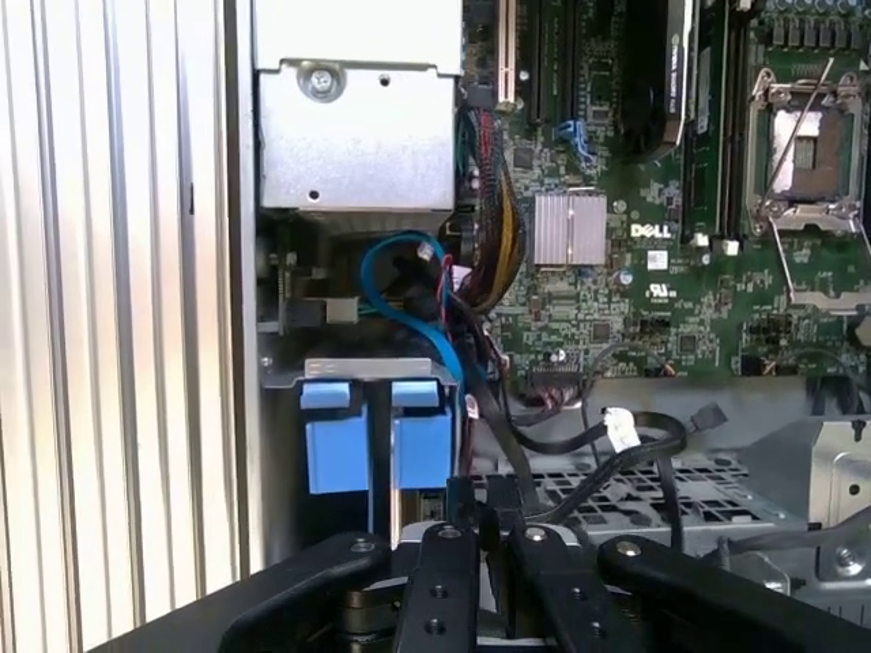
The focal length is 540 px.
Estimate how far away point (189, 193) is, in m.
0.33
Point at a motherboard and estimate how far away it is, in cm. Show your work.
Location: (730, 272)
Edges: (666, 44), (666, 359)
Apparent size = 359 − 44 = 315 px
Physical size ≈ 18.1 cm
Depth = focal length × physical size / apparent size = 540 × 18.1 / 315 = 31.0 cm
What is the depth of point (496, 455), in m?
0.35
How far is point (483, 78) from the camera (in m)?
0.31
